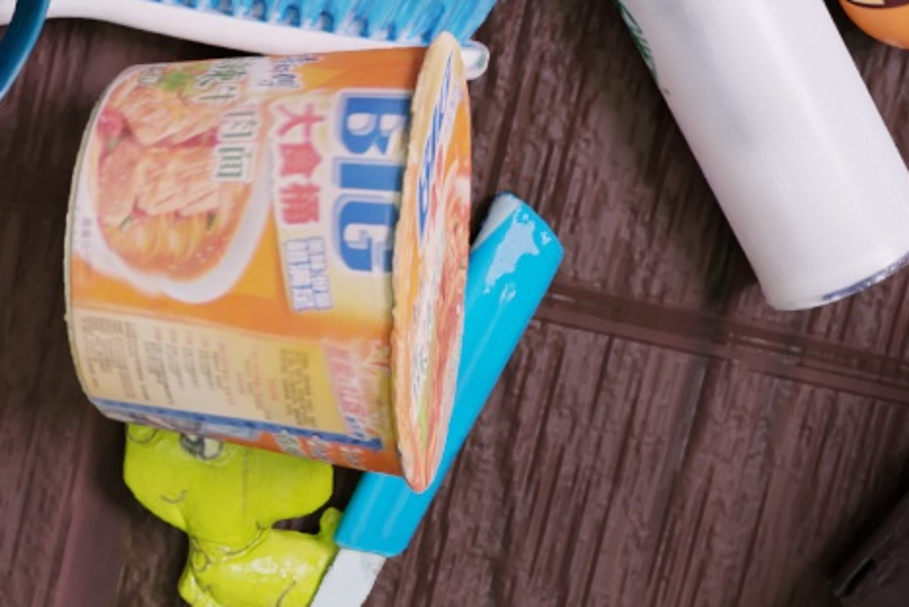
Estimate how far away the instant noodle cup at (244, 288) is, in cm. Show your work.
Edge pixels: (405, 48), (408, 485)
True size ≈ 14.6 cm
Size in pixels = √((408 − 405)² + (485 − 48)²) = 437 px
Focal length ≈ 1790 px
Depth = focal length × true size ÷ size in pixels = 1790 × 14.6 ÷ 437 = 59.8 cm
